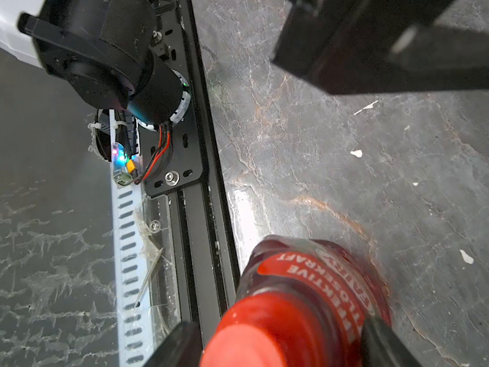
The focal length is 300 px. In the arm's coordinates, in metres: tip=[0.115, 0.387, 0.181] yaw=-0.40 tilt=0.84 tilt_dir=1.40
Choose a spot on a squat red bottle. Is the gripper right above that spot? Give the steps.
Squat red bottle: at (323, 280)
Spot straight below the gripper: (280, 333)
Offset right in the picture ≈ 0.013 m
Offset up in the picture ≈ 0.015 m
Picture right, in the arm's axes = (cos(yaw), sin(yaw)) = (cos(-0.40), sin(-0.40)) = (0.921, -0.389)
Picture up, in the arm's axes = (-sin(yaw), cos(yaw)) = (0.389, 0.921)
Move = offset right · picture right + offset up · picture up = 0.013 · (0.921, -0.389) + 0.015 · (0.389, 0.921) = (0.018, 0.009) m
Target = tip + move = (0.115, 0.387) + (0.018, 0.009) = (0.133, 0.396) m
Length of the move = √(0.018² + 0.009²) = 0.02012 m
Lined up (within 0.02 m)? 0.02012 ≥ 0.02, so no
